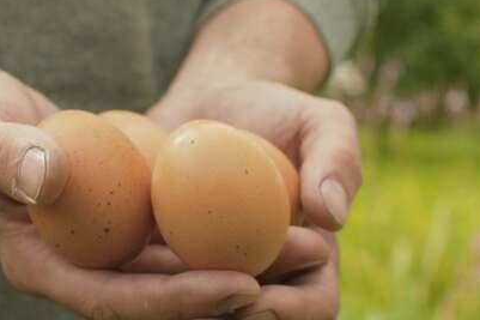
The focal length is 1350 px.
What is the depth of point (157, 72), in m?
0.60
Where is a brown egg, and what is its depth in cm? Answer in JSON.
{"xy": [96, 194], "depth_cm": 45.9}
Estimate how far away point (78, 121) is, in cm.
47.0
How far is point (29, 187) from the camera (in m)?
0.43
